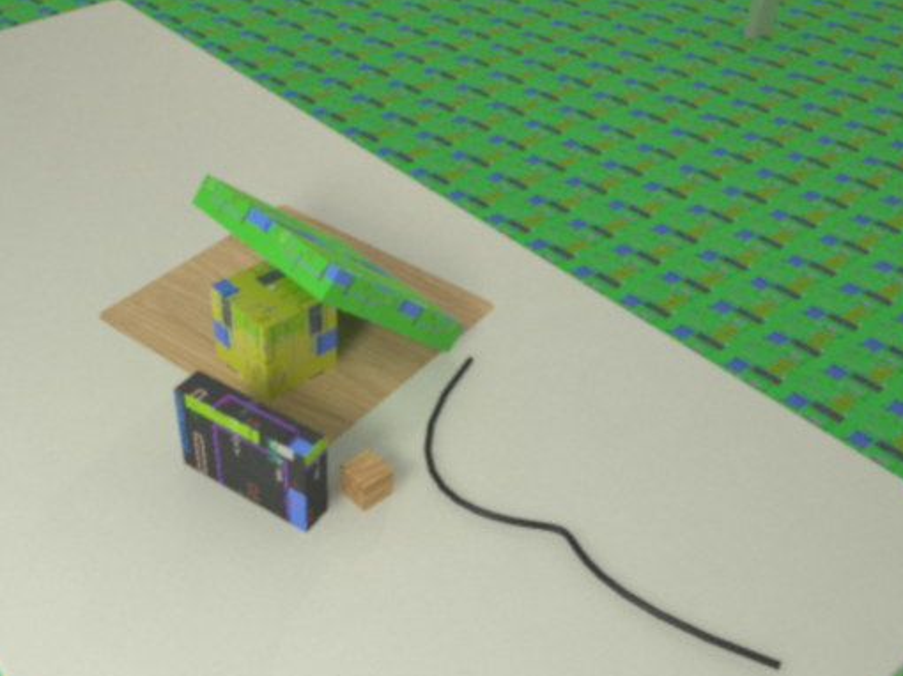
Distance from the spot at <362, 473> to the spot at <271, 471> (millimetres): 68 millimetres
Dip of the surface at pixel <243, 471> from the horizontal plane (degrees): 90°
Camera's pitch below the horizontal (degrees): 39°
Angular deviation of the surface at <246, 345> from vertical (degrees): 0°
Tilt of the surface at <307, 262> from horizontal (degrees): 48°
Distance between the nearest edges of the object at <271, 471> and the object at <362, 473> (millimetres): 19 millimetres
